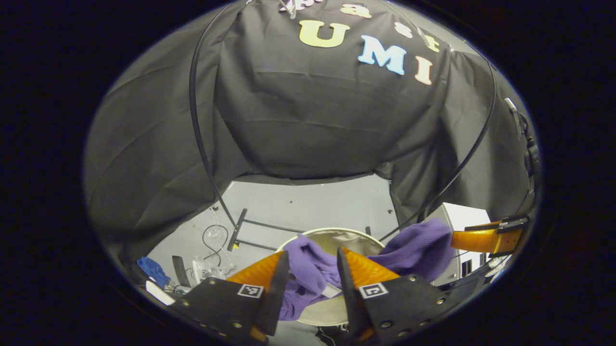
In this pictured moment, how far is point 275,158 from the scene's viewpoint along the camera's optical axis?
113.0 centimetres

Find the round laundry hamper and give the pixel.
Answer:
(332, 235)

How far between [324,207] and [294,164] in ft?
1.422

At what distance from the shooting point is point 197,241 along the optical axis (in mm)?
707

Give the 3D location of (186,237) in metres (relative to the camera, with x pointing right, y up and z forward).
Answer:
(-0.811, -0.482, 0.705)

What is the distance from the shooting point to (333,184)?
4.035 ft

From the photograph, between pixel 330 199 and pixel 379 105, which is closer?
pixel 379 105

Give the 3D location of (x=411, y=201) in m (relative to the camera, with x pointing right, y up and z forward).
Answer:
(0.852, -0.247, 1.035)

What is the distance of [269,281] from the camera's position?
0.280 feet

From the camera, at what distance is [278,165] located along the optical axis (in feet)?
3.832

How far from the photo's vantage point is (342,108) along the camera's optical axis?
0.840 m

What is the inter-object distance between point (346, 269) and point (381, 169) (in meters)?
1.362

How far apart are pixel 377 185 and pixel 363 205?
29.8 cm

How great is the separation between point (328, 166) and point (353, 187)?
288 mm

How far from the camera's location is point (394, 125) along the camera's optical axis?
0.913 meters

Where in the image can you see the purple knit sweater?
[308,269]

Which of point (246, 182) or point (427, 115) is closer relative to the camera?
point (427, 115)

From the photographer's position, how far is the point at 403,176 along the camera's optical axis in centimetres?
112.3
